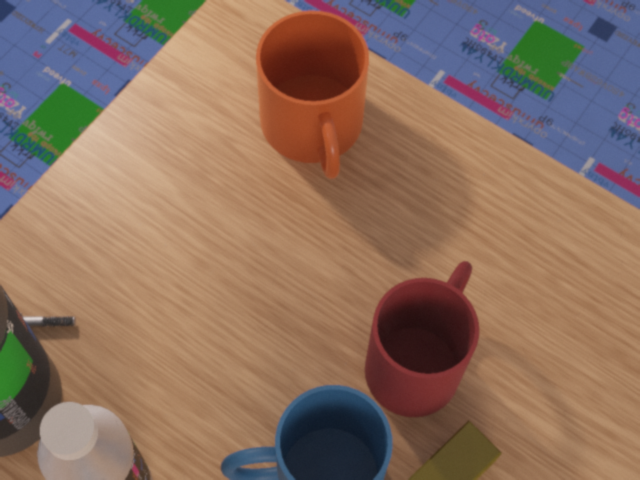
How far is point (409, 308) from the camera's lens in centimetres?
74.1

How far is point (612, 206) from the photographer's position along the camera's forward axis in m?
0.830

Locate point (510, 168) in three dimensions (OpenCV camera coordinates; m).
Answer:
(0.154, -0.058, 0.843)

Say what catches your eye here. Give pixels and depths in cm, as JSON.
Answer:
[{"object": "bolt", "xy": [50, 321], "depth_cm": 77.0}, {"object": "mug", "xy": [312, 73], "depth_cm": 87.0}]

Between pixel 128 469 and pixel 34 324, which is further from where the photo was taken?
pixel 34 324

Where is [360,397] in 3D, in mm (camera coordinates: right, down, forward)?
(26, 99, 658)

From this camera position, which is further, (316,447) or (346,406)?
(316,447)

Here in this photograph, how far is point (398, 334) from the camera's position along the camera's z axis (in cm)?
77.7

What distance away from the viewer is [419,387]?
688mm

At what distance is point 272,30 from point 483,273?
24.6 cm

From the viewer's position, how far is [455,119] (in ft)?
2.825

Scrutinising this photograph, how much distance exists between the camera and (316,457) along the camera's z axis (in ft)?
2.417

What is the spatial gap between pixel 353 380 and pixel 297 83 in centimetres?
25.9

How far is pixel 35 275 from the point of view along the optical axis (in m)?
0.796

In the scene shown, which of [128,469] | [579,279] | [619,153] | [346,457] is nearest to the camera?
[128,469]

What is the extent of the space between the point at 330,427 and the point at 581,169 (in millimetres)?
1027

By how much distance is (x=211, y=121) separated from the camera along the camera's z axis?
2.809 feet

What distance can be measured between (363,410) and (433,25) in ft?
3.930
